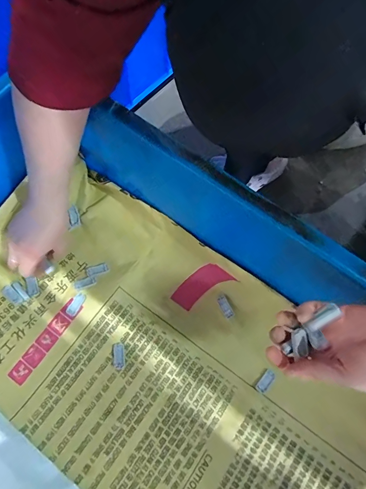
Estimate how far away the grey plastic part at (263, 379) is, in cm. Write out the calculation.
Edges: (272, 370), (257, 391)
Physical span ≈ 3.7 cm
Span in pixels = √((272 − 257)² + (391 − 370)²) = 26 px
Focal length ≈ 330 px
Depth = focal length × physical span ÷ span in pixels = 330 × 3.7 ÷ 26 = 47.0 cm
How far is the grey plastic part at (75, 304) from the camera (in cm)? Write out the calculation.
Edges: (83, 293), (69, 315)
Physical span ≈ 4.1 cm
Span in pixels = √((83 − 69)² + (315 − 293)²) = 26 px
Depth = focal length × physical span ÷ span in pixels = 330 × 4.1 ÷ 26 = 52.0 cm
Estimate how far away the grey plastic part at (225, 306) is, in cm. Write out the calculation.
Edges: (219, 295), (231, 317)
Physical span ≈ 3.9 cm
Span in pixels = √((231 − 219)² + (317 − 295)²) = 25 px
Depth = focal length × physical span ÷ span in pixels = 330 × 3.9 ÷ 25 = 51.5 cm
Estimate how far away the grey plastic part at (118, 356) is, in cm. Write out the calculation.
Edges: (117, 342), (119, 370)
Physical span ≈ 4.0 cm
Span in pixels = √((119 − 117)² + (370 − 342)²) = 28 px
Depth = focal length × physical span ÷ span in pixels = 330 × 4.0 ÷ 28 = 47.1 cm
